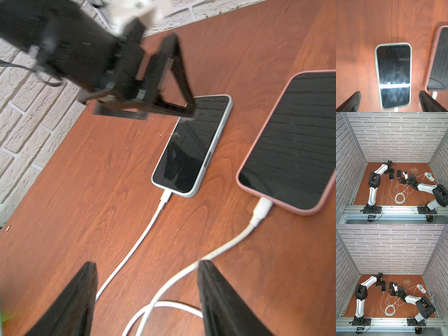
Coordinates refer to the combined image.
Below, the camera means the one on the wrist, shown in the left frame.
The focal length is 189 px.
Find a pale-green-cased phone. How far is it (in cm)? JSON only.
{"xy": [191, 142], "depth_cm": 27.5}
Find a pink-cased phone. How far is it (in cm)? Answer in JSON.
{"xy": [308, 140], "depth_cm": 18.8}
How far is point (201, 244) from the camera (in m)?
0.206
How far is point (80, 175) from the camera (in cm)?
42.3
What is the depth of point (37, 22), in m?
0.147
